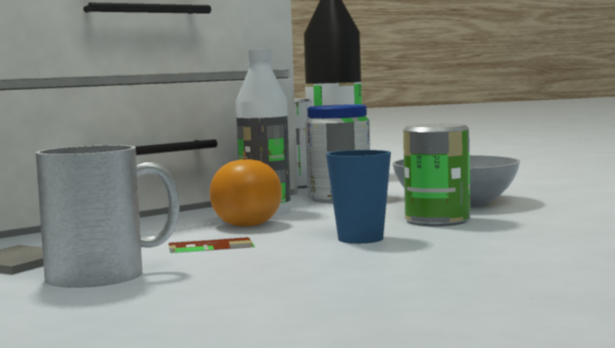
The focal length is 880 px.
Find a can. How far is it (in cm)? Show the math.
Pixel: (436, 174)
Endpoints: (436, 123), (437, 225)
Size in pixels = √((437 - 436)² + (225 - 123)²) = 102 px
Actual size ≈ 11.3 cm
Depth = focal length × actual size / size in pixels = 880 × 11.3 / 102 = 97.5 cm
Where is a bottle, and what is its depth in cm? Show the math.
Pixel: (265, 122)
Endpoints: (237, 133), (287, 131)
Size in pixels = √((287 - 237)² + (133 - 131)²) = 50 px
Actual size ≈ 6.1 cm
Depth = focal length × actual size / size in pixels = 880 × 6.1 / 50 = 107.4 cm
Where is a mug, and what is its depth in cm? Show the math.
Pixel: (96, 214)
Endpoints: (41, 219), (178, 210)
Size in pixels = √((178 - 41)² + (219 - 210)²) = 137 px
Actual size ≈ 12.0 cm
Depth = focal length × actual size / size in pixels = 880 × 12.0 / 137 = 77.1 cm
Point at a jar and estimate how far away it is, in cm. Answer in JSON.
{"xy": [331, 137], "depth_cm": 115.7}
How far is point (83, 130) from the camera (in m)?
1.040
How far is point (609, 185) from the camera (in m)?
1.254
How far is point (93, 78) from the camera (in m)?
1.057
